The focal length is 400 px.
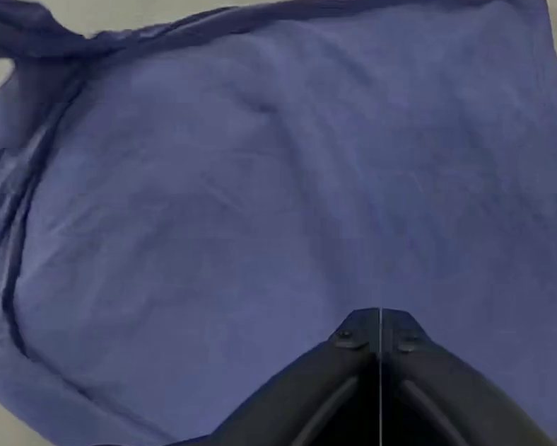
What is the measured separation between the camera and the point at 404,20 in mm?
257

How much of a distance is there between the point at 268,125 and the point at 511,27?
188 millimetres

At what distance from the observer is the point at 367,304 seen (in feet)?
0.65

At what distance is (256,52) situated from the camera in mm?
292

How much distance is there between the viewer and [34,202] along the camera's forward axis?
0.32 m

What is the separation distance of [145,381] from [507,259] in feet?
0.70

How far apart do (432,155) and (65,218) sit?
0.884ft

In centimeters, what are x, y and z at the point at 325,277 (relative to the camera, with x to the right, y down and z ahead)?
(2.4, 2.9, 21.1)

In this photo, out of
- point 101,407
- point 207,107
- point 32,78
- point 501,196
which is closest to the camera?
point 501,196

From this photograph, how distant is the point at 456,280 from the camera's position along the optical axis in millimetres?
188

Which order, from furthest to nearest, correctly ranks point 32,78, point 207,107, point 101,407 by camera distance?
point 32,78, point 207,107, point 101,407

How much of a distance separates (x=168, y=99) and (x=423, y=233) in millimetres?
219

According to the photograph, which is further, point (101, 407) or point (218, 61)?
point (218, 61)

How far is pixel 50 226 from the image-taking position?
0.29 metres

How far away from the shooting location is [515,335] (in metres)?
0.17

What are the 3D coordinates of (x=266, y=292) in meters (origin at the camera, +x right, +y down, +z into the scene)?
(-0.007, 0.038, 0.219)

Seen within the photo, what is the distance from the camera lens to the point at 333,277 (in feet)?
0.69

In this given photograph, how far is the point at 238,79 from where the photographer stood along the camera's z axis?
28.7 centimetres

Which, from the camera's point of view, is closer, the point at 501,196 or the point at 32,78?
the point at 501,196

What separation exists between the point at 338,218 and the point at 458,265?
0.228 feet

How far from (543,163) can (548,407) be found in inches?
5.29

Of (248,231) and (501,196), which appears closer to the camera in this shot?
(501,196)

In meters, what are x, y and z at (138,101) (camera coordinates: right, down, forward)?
(-0.121, -0.095, 0.318)
